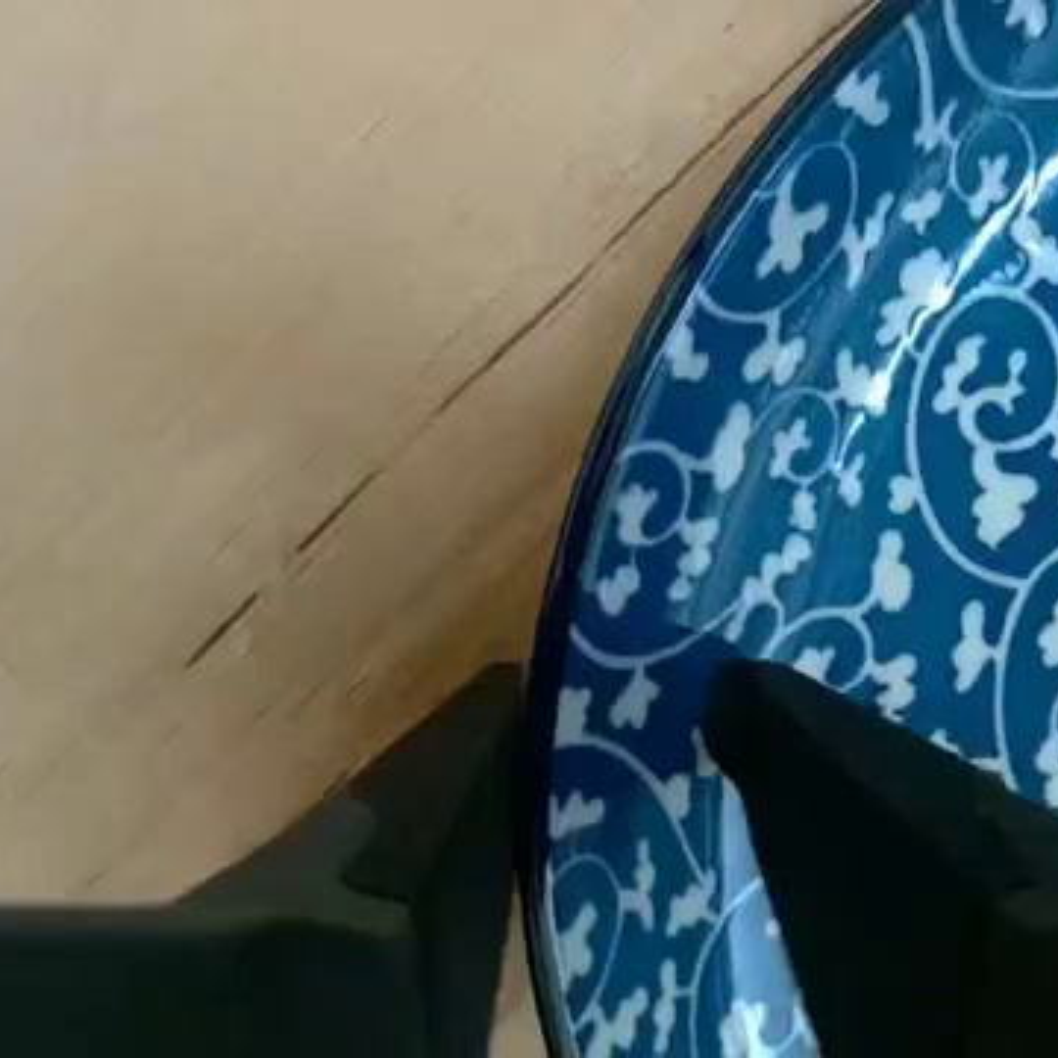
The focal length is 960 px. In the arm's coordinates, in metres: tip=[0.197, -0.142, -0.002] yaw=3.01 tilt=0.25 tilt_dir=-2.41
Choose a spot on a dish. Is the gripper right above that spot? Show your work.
Dish: pixel (1035, 454)
Where the gripper would land: (630, 704)
Gap right in the picture ~ 0.053 m
Gap up in the picture ~ 0.027 m
Picture right, in the arm's axes = (cos(yaw), sin(yaw)) = (cos(3.01), sin(3.01)) = (-0.991, 0.131)
Picture up, in the arm's axes = (-sin(yaw), cos(yaw)) = (-0.131, -0.991)
Move = gap right * picture right + gap up * picture up = 0.053 * (-0.991, 0.131) + 0.027 * (-0.131, -0.991) = (-0.056, -0.020) m
Goal = tip + move = (0.197, -0.142) + (-0.056, -0.020) = (0.141, -0.162) m
Length of the move = sqrt((-0.056)**2 + (-0.020)**2) = 0.059 m
Lined up (within 0.02 m)? 0.059 >= 0.02, so no
